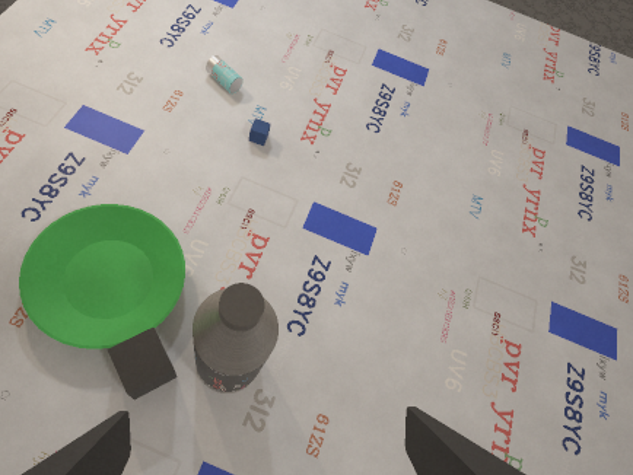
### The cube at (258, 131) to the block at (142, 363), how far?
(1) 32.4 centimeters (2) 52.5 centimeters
1

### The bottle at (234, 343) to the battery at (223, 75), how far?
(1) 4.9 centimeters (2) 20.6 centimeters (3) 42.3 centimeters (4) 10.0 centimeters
3

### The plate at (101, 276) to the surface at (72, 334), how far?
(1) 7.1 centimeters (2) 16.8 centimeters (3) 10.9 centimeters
1

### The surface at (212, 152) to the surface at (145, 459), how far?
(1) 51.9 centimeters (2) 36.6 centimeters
2

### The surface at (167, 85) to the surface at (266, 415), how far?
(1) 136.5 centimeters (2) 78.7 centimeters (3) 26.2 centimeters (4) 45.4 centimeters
4

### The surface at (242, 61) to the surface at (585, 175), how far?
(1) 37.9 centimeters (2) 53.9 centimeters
2

